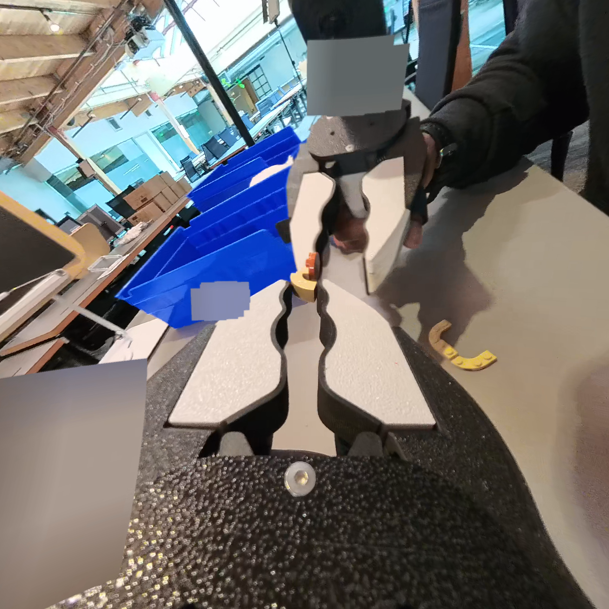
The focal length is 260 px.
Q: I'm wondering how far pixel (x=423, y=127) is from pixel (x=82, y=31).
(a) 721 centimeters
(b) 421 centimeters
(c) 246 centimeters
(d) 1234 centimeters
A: (a)
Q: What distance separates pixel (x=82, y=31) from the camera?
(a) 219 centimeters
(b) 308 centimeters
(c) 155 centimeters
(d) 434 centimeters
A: (d)
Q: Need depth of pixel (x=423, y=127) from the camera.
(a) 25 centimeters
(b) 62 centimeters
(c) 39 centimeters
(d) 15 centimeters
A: (a)
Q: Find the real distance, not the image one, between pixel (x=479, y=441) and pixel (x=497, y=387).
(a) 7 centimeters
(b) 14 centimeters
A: (b)
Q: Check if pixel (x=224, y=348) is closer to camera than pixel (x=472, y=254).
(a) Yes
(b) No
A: (a)
